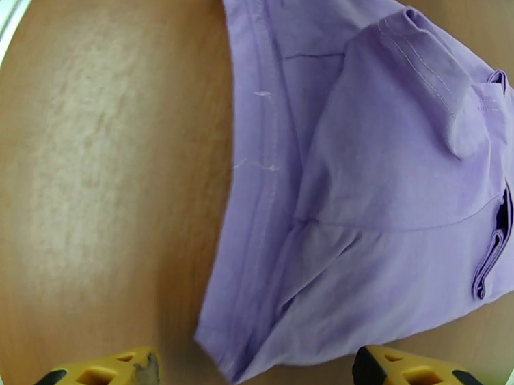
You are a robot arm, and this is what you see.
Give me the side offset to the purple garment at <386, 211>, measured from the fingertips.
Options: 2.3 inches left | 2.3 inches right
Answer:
2.3 inches right
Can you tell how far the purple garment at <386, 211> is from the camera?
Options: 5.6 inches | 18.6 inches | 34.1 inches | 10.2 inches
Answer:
5.6 inches
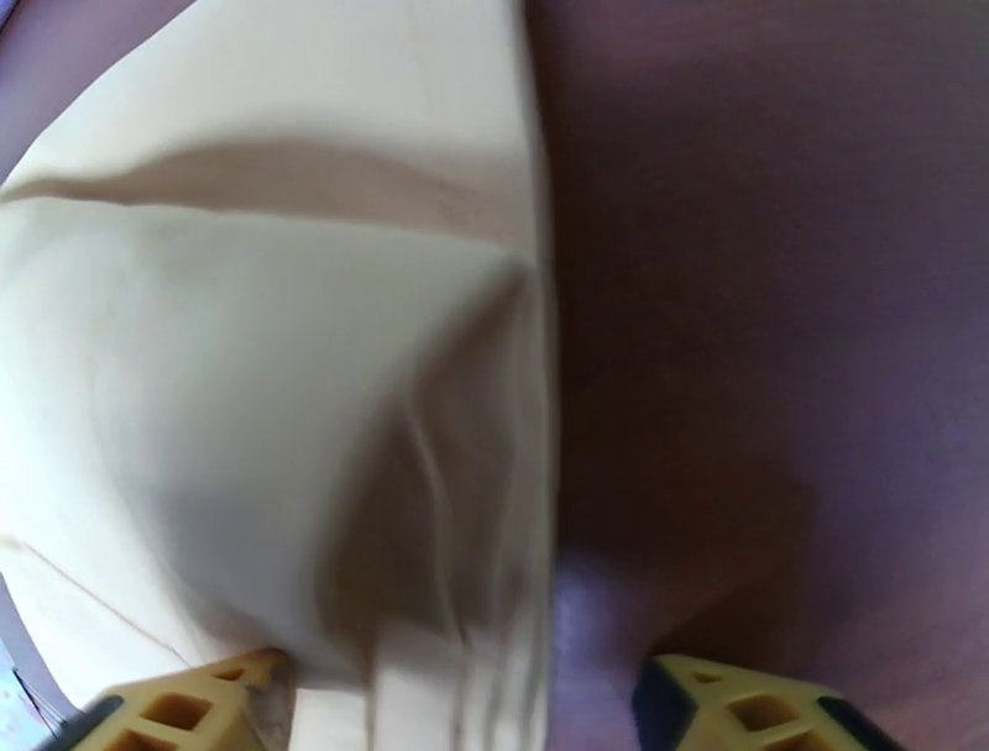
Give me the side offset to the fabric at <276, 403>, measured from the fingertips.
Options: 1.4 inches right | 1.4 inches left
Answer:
1.4 inches left
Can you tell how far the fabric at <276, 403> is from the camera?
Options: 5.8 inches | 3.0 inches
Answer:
3.0 inches
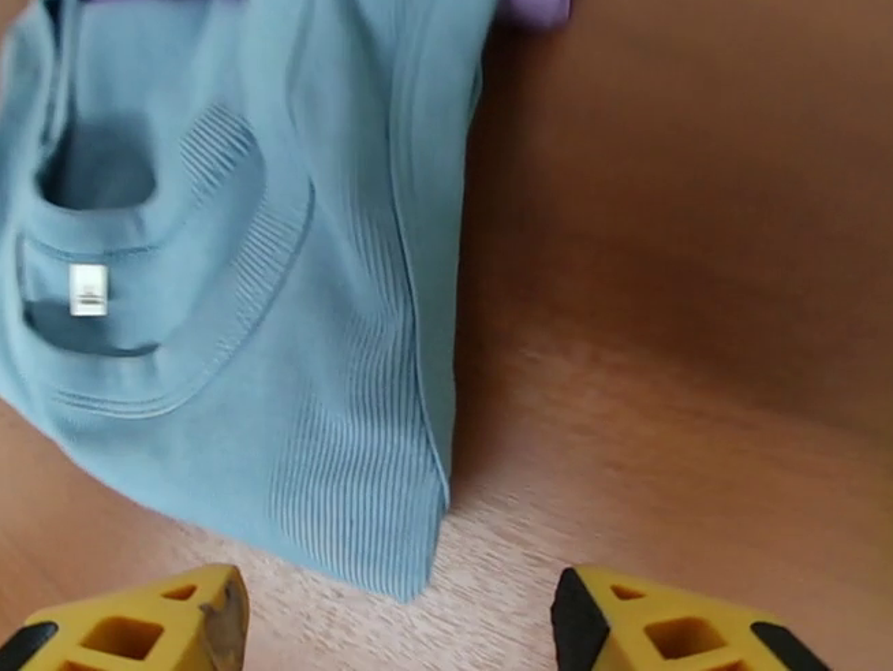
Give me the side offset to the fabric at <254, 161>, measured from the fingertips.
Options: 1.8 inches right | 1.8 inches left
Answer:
1.8 inches left
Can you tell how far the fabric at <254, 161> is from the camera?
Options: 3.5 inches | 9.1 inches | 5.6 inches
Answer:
5.6 inches
